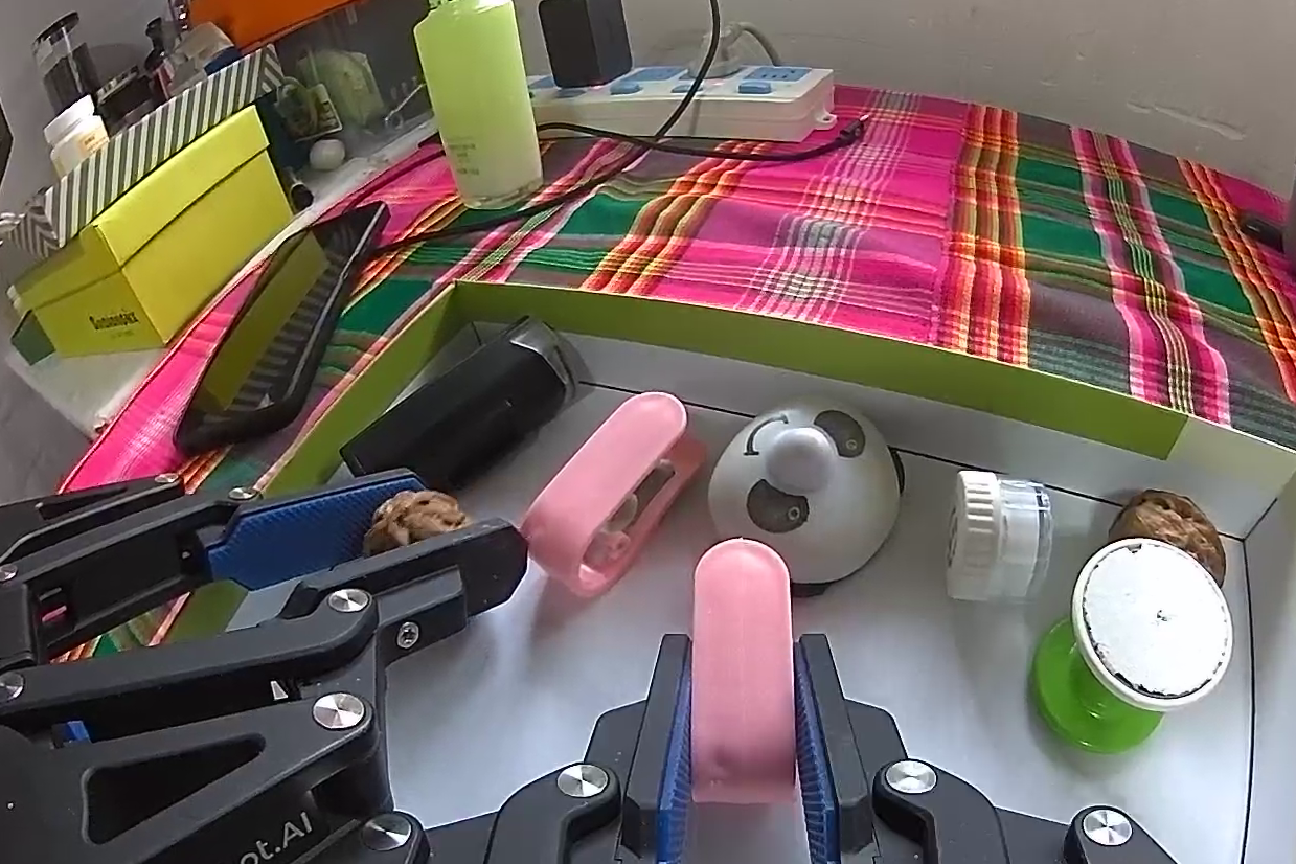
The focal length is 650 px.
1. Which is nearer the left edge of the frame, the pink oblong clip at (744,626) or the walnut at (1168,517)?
the pink oblong clip
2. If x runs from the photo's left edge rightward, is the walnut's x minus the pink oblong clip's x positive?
yes
